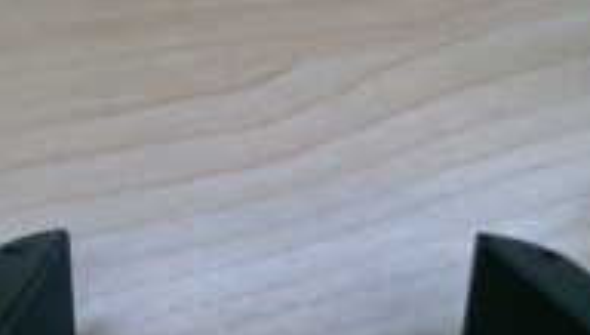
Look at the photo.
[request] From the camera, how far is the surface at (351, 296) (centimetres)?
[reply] 11.3cm, roughly.
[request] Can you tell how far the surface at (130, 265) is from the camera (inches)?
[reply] Looks like 4.4in.
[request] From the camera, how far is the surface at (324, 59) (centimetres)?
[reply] 14.3cm from the camera.
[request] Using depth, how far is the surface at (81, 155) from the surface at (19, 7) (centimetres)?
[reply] 4.2cm
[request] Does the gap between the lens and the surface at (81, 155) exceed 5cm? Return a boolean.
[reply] True
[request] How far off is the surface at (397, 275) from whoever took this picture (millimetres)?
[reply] Roughly 116mm from the viewpoint.
